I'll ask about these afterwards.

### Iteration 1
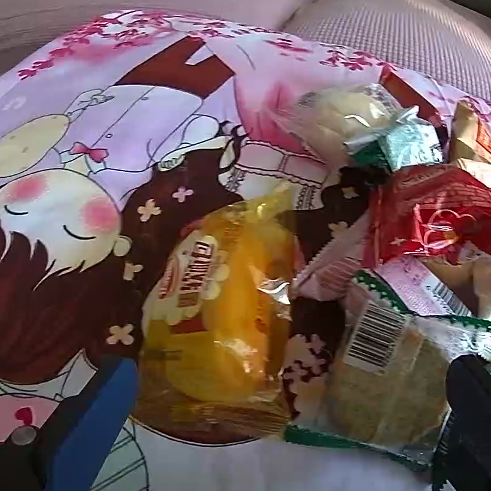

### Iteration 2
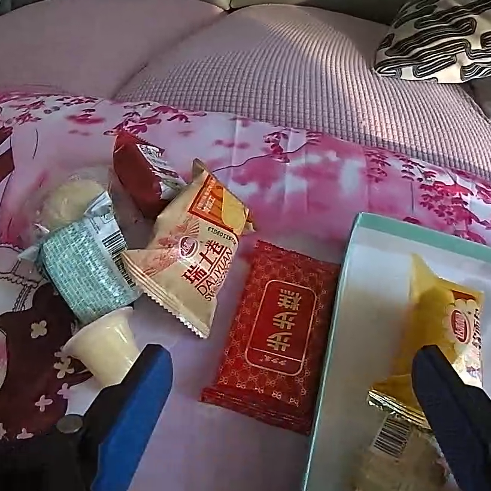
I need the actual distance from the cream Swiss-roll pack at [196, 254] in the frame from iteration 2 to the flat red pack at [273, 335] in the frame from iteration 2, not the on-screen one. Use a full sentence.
From the cream Swiss-roll pack at [196, 254] in the frame from iteration 2 to the flat red pack at [273, 335] in the frame from iteration 2 it is 6.2cm.
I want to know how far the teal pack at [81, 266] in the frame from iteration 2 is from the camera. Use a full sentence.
The teal pack at [81, 266] in the frame from iteration 2 is at a depth of 18.2cm.
